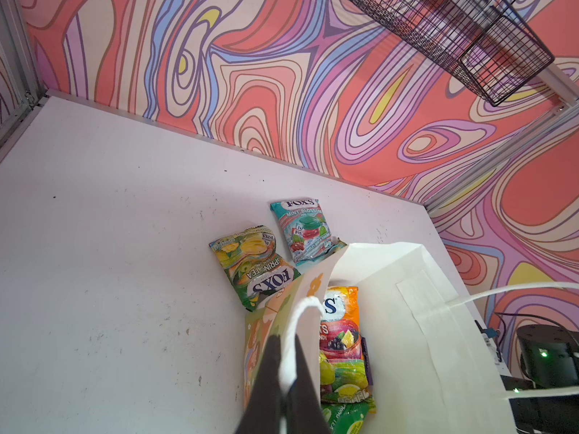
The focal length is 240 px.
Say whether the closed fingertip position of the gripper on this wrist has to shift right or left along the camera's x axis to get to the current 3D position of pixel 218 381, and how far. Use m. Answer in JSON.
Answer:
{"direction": "left", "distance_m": 0.097}

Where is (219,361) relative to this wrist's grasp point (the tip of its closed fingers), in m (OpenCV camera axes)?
(-0.100, 0.152, 0.265)

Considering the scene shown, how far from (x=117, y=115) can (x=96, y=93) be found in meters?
0.068

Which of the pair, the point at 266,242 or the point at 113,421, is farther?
the point at 266,242

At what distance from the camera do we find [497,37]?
515 mm

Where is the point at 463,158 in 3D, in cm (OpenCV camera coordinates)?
(57.1, -18.2, 82.6)

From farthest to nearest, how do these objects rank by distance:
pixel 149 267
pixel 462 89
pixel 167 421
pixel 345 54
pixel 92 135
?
1. pixel 462 89
2. pixel 345 54
3. pixel 92 135
4. pixel 149 267
5. pixel 167 421

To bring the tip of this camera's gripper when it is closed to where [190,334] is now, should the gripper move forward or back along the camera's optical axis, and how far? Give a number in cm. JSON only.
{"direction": "forward", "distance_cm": 26.5}

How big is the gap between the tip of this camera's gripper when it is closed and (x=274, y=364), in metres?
0.019

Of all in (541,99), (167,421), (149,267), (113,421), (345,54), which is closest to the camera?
(113,421)

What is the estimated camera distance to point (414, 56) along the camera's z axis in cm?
55.8

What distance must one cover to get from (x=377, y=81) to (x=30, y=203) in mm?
708

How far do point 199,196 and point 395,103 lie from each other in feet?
1.760

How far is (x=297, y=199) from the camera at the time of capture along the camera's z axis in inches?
24.88

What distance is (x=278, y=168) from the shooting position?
2.182ft

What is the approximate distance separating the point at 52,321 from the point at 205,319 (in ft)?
0.621

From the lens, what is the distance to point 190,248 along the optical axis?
428 mm

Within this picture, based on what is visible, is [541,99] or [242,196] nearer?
[242,196]

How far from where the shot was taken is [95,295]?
0.328 metres

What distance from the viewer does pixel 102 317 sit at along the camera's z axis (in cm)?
32.0

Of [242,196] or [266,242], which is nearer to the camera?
[266,242]

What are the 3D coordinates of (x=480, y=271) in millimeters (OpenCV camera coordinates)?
(608, 163, 811)

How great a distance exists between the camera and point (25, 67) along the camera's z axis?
1.406 ft

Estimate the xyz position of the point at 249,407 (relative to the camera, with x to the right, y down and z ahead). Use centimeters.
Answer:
(-1.0, 4.6, 6.2)

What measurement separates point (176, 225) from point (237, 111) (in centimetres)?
30.6

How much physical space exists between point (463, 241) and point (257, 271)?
0.796m

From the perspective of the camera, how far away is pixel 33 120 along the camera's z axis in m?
0.413
